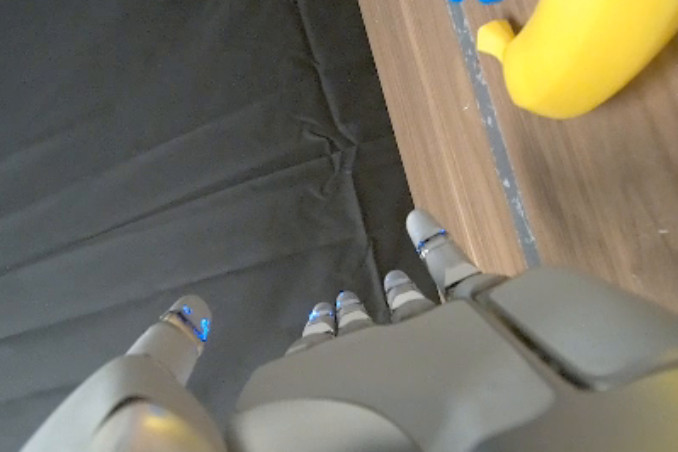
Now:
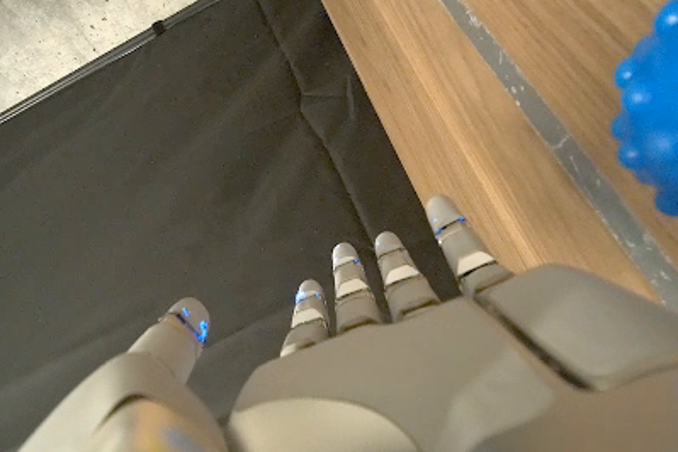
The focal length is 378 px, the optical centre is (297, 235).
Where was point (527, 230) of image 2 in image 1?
[419, 31]
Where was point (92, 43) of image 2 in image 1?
out of view
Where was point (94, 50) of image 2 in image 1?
out of view
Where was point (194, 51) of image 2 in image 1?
out of view
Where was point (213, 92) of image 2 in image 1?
out of view
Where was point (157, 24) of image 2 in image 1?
out of view
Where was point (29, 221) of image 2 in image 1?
out of view
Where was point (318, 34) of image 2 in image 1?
out of view
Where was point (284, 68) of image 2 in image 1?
out of view
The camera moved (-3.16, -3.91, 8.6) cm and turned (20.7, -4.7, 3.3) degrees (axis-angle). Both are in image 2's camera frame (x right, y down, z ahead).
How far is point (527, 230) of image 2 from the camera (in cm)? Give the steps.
Match in image 1: (419, 31)
Lens distortion: small, but non-square pixels can throw off triangulation
Estimated depth ≈ 25.3 cm
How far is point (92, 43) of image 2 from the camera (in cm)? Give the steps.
Match in image 1: out of view, so can't triangulate
Estimated depth ≈ 88.1 cm
